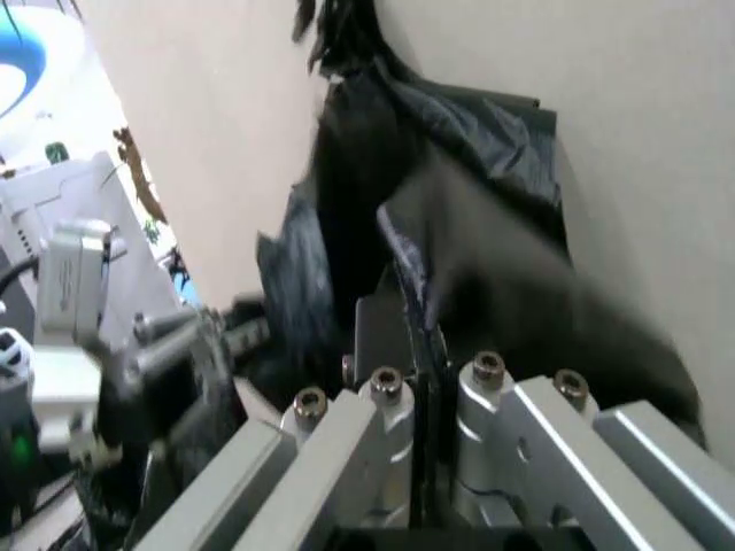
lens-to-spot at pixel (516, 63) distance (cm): 25.6
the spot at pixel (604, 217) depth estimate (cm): 25.5
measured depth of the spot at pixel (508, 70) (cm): 26.1
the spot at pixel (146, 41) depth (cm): 54.5
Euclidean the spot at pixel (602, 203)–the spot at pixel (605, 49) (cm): 7.4
